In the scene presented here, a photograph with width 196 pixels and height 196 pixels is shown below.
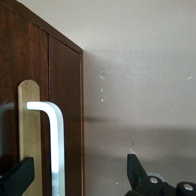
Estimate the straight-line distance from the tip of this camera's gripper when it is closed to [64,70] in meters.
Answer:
0.124

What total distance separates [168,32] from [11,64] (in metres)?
0.235

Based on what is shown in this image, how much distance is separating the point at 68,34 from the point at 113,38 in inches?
3.46

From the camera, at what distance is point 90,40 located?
289 millimetres

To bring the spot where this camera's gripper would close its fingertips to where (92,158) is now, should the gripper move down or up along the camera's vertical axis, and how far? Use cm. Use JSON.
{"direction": "down", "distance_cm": 4.9}

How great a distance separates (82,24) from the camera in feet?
0.957

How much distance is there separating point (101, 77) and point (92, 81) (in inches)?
0.70

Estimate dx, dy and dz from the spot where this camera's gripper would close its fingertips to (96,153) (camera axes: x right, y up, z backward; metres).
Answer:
(0.015, -0.038, -0.129)

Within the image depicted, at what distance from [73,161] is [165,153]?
5.89 inches

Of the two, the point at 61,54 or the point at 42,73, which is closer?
the point at 42,73

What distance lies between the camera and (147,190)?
0.096m

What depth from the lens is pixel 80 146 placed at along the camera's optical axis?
0.281 meters

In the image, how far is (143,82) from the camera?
267 mm

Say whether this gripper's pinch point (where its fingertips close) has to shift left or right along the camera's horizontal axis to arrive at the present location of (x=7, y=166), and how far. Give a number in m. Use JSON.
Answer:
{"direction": "left", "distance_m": 0.055}

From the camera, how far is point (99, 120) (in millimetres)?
289

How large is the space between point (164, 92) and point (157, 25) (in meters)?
0.109

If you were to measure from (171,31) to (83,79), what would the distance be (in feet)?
0.541

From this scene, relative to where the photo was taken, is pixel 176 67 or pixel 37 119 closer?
pixel 37 119

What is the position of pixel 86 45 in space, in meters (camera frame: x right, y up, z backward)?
(-0.021, 0.097, -0.292)

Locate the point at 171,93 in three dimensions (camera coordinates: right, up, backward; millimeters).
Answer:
(117, 7, -256)

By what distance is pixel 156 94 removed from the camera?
26.2cm

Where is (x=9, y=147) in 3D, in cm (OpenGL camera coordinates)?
(-7.3, -4.1, -12.5)

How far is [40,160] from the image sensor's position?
0.158 m

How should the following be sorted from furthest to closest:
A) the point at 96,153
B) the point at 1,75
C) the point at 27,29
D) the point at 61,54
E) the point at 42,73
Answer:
the point at 96,153 → the point at 61,54 → the point at 42,73 → the point at 27,29 → the point at 1,75

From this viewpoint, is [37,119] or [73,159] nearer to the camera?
[37,119]

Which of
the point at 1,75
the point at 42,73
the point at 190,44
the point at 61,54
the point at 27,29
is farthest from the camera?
the point at 190,44

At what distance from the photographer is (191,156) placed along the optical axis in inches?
9.84
